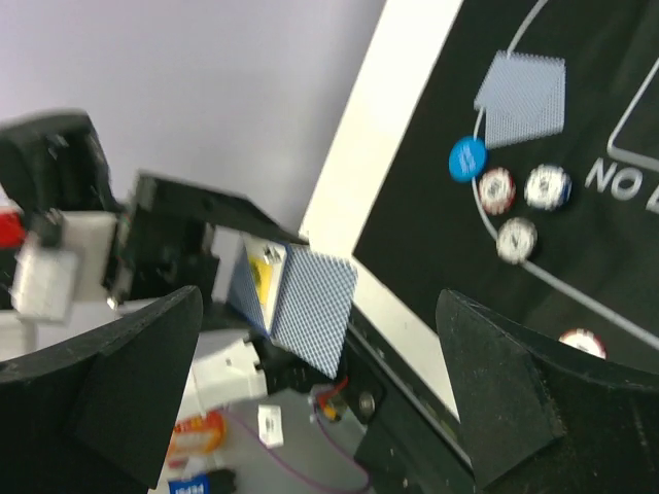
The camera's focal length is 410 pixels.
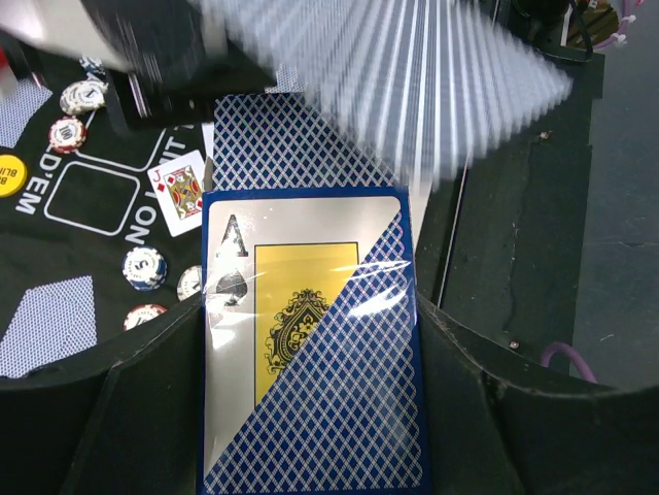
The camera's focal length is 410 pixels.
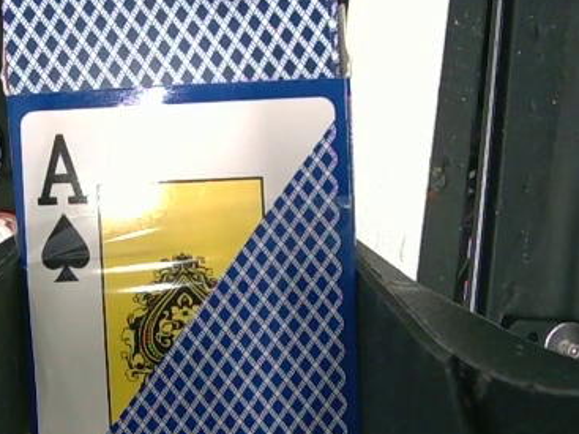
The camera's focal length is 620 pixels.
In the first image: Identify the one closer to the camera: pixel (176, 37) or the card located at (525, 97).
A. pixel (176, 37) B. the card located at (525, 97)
B

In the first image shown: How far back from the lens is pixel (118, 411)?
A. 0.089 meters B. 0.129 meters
A

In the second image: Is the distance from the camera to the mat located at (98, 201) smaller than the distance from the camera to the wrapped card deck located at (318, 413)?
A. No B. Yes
A

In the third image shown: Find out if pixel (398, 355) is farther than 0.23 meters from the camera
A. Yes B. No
B

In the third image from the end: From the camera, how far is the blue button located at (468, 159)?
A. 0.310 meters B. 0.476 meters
B

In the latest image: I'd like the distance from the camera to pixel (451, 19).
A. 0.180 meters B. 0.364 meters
B

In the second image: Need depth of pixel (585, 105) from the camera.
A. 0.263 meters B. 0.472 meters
B

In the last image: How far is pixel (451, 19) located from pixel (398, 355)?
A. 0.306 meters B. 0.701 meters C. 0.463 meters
A

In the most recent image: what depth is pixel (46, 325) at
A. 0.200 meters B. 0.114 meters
B

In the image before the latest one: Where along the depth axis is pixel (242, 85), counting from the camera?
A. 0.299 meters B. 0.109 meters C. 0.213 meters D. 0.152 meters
C

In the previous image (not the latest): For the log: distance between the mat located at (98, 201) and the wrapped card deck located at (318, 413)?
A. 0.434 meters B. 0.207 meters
A

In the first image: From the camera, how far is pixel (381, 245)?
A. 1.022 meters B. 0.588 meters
B

